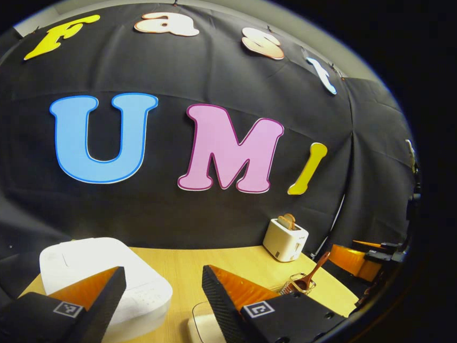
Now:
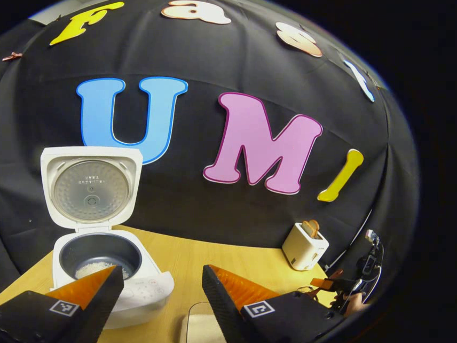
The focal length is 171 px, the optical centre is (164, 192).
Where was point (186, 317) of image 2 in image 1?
[190, 319]
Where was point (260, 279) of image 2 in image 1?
[249, 275]
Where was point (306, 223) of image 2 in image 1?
[281, 217]
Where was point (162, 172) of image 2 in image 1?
[138, 186]
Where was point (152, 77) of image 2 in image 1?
[124, 93]
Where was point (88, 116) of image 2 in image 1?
[62, 135]
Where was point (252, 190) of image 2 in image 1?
[225, 194]
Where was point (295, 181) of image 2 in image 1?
[264, 180]
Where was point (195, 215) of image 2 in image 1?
[174, 224]
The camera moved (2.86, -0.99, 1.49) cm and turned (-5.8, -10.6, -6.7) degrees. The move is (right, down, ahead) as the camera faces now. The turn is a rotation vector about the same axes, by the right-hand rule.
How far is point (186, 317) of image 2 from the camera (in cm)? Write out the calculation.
Match in image 1: (190, 319)
Lens distortion: too large to triangulate
Depth ≈ 33.0 cm
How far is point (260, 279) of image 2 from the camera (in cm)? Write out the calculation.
Match in image 1: (249, 275)
Lens distortion: too large to triangulate
Depth ≈ 47.3 cm
